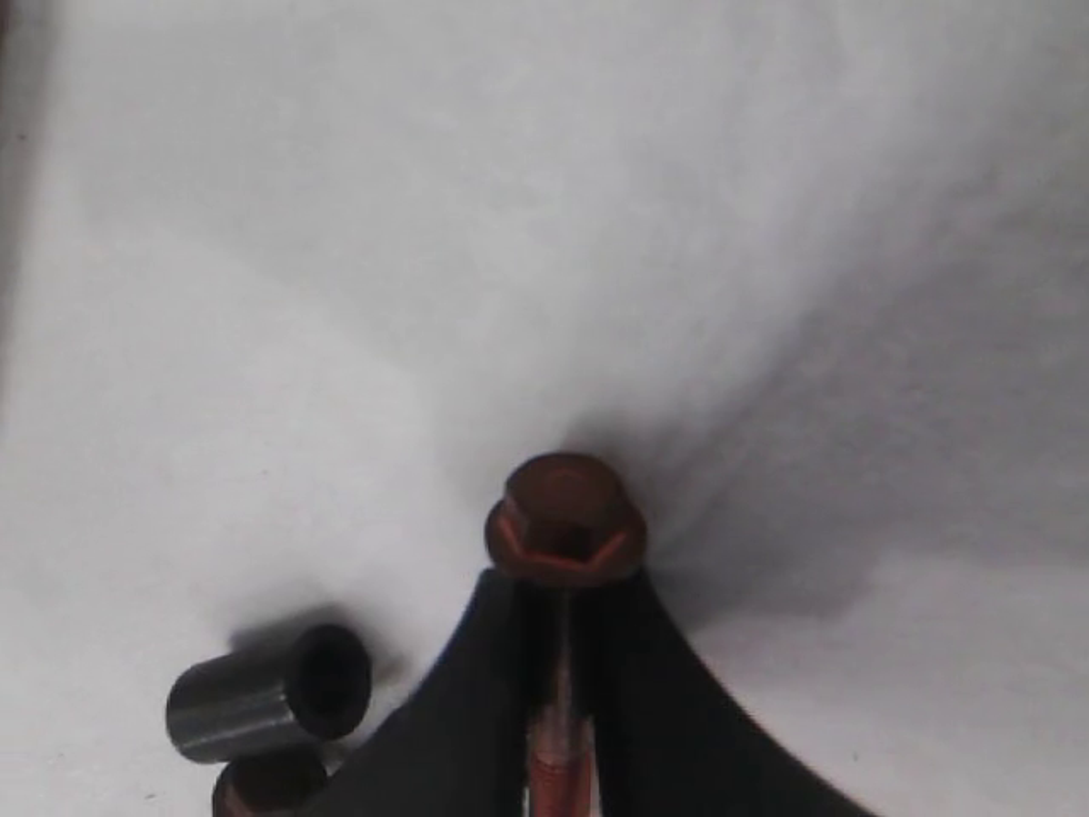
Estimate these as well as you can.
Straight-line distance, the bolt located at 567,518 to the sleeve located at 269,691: 6.1 centimetres.
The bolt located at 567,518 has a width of 1.9 centimetres.
